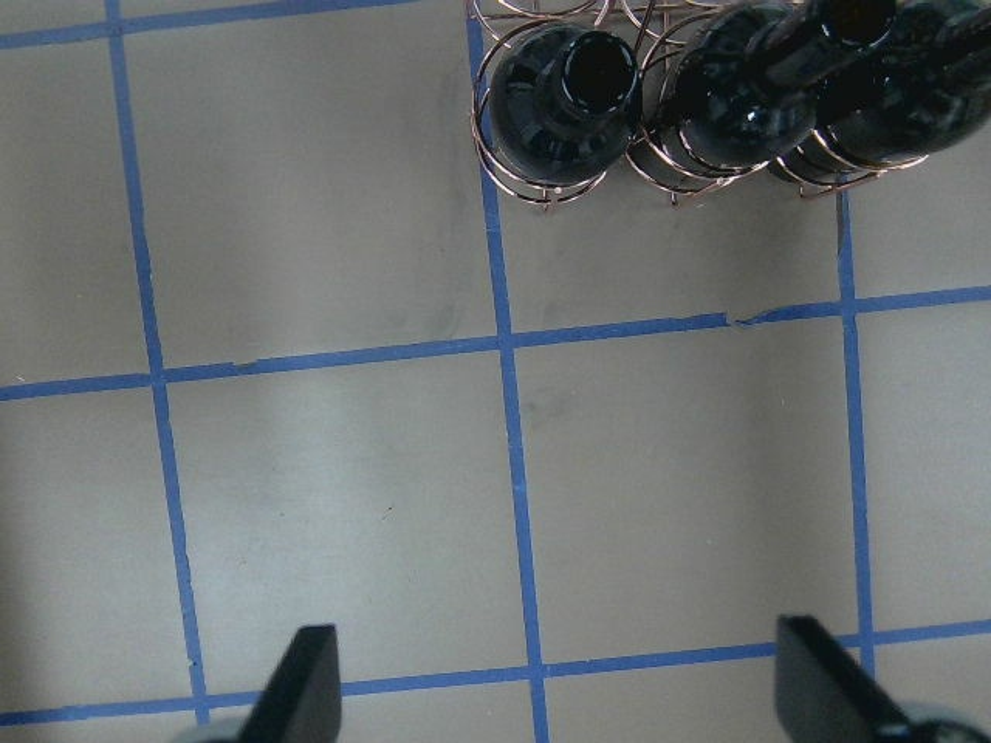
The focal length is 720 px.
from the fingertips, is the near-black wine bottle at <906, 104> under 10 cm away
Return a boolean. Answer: False
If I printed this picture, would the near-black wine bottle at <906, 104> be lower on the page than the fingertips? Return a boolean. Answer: False
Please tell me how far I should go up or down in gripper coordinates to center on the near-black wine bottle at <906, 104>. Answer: Up: 16.4 cm
